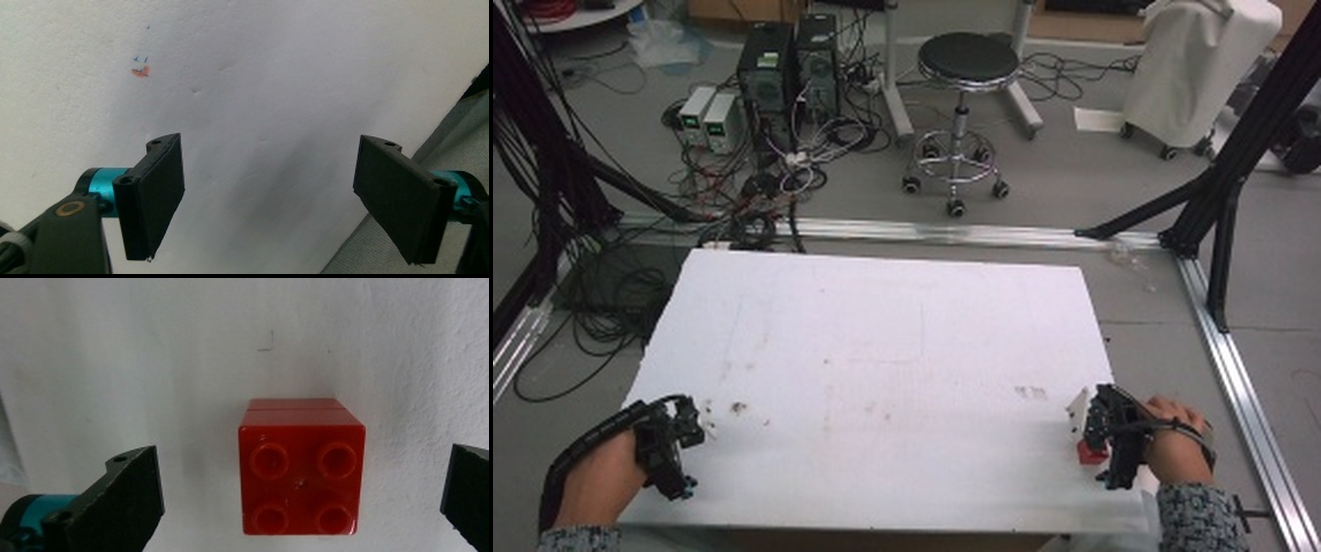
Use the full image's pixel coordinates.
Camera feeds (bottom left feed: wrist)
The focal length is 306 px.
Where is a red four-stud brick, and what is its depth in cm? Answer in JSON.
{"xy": [301, 475], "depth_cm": 7.9}
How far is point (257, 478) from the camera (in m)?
0.079
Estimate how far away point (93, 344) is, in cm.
10.7
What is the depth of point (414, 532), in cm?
13.5
